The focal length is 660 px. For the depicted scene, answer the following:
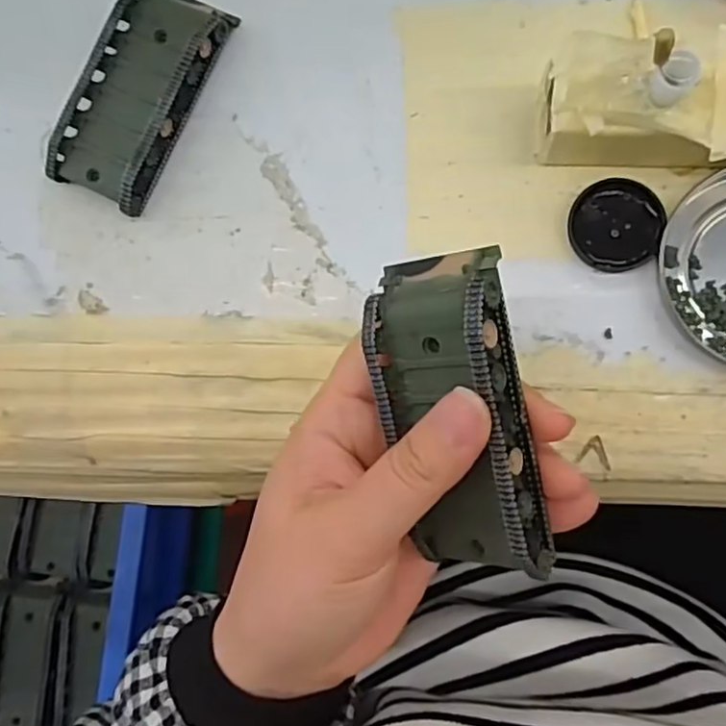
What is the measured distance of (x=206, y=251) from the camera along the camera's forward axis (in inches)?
11.14

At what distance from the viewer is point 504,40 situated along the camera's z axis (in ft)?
0.889

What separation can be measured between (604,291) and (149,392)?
7.41 inches

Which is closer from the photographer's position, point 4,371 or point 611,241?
point 611,241

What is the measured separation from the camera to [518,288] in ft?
0.864

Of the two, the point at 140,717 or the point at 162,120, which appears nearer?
the point at 140,717

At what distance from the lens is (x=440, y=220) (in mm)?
270

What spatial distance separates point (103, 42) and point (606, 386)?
0.821 feet

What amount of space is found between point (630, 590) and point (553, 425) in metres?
0.239

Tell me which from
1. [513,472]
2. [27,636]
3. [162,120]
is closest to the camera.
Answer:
[513,472]

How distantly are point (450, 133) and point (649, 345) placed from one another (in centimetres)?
11.7

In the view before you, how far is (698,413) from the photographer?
0.248m

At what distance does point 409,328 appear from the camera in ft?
0.658

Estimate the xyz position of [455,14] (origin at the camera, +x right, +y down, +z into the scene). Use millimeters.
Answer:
(39, -148, 275)

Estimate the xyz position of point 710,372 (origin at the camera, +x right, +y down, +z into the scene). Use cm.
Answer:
(13.2, 0.4, 25.0)

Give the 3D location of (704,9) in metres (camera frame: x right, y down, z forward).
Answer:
(0.137, -0.143, 0.259)

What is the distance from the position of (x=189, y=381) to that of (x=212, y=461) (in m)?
0.034

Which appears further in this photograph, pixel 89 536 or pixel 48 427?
pixel 89 536

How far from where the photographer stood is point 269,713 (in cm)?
24.5

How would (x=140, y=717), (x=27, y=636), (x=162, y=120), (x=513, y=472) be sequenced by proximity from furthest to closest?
(x=27, y=636) > (x=162, y=120) > (x=140, y=717) > (x=513, y=472)

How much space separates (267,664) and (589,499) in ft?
0.376

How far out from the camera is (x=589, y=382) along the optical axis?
256 millimetres

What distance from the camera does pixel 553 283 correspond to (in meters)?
0.262
